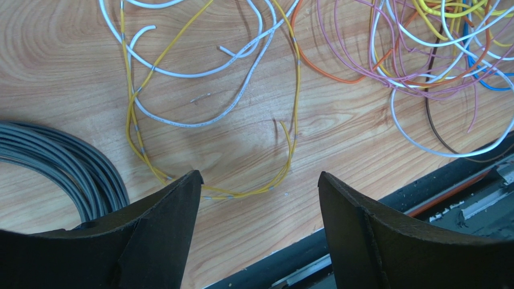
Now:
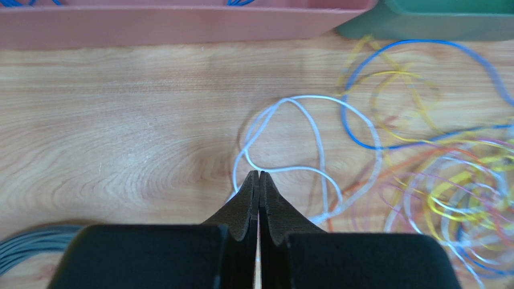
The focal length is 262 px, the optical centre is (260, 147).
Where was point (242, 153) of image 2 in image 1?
out of view
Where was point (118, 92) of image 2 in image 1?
out of view
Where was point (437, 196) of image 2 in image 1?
out of view
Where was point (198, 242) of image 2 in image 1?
on the gripper
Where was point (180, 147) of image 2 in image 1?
out of view
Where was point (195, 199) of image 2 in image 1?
[103, 56]
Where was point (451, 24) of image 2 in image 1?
out of view
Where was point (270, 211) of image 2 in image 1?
on the gripper
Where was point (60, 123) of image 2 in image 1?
out of view
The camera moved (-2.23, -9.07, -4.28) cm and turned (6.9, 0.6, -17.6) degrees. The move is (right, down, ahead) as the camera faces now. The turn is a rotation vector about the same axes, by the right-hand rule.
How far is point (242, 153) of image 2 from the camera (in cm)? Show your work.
Match in image 1: out of view, so can't triangulate
Depth ≈ 18.7 cm
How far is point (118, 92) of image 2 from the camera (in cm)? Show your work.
Match in image 1: out of view, so can't triangulate
Depth ≈ 16.2 cm
